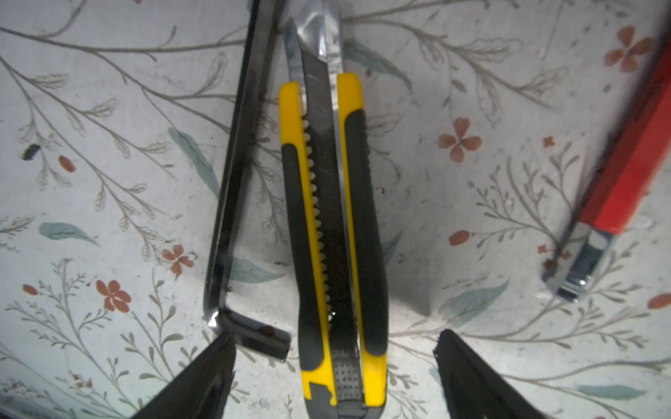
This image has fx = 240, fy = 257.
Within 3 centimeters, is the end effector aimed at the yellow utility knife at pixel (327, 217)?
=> no
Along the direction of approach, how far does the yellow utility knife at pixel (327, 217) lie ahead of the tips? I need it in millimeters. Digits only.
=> 14
